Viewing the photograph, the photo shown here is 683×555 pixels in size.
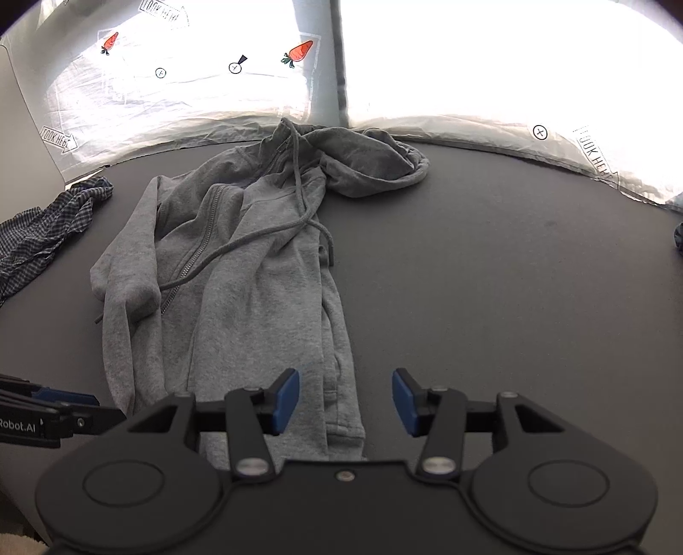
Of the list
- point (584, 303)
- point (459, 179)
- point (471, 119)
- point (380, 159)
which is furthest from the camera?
point (471, 119)

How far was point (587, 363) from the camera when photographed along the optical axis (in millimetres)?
230

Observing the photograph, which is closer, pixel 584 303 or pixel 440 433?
pixel 440 433

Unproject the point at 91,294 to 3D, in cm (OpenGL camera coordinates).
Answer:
(-35.1, 0.2, -32.8)

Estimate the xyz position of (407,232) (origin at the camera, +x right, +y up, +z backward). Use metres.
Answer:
(0.068, 0.073, -0.354)

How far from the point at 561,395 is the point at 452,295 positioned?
141mm

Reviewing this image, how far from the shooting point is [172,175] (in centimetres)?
51.6

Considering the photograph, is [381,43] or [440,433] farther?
[381,43]

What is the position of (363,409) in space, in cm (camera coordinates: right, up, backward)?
(1.1, -8.4, -22.6)

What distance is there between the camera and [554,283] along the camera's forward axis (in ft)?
0.964

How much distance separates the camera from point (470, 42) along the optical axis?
1.153 feet

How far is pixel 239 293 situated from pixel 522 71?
537 millimetres

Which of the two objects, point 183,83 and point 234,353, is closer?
point 234,353

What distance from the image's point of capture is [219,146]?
1.881 ft

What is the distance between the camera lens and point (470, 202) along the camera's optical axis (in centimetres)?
39.0

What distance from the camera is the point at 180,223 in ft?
1.148

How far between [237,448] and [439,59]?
0.555 meters

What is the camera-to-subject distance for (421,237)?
347 mm

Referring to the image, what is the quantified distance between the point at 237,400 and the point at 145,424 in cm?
2.9

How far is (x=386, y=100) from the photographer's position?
475 millimetres

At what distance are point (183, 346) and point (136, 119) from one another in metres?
0.704

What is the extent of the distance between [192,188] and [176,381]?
25.5 cm

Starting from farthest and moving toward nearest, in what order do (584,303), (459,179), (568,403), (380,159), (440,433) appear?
(459,179) → (380,159) → (584,303) → (568,403) → (440,433)
